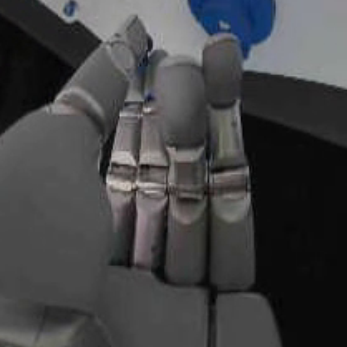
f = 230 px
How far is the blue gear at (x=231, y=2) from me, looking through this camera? 12.2 cm
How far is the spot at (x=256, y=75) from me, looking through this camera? 25.5 cm
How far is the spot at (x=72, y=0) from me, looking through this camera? 20.0 cm
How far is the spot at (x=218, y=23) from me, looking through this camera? 13.9 cm
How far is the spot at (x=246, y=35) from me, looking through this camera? 14.2 cm
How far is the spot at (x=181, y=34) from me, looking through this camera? 20.9 cm
